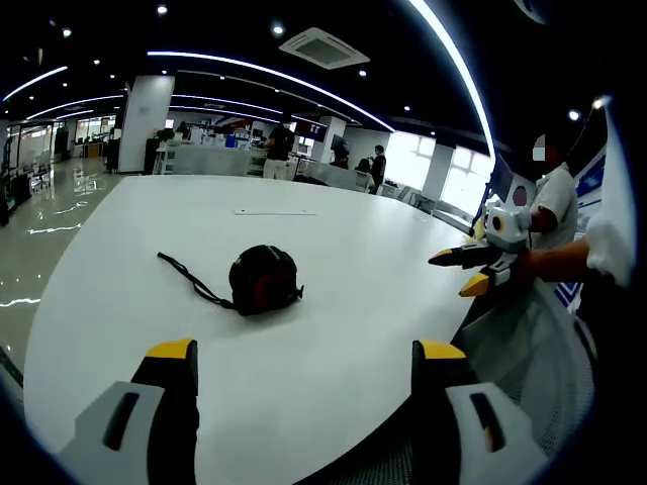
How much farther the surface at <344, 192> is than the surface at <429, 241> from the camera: 0.61 metres.
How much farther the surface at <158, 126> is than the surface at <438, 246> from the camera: 2.52 metres.
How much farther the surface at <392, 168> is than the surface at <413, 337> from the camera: 5.94 metres.
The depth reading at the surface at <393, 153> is 6.17 metres.
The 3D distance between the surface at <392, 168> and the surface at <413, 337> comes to 6.92 metres.
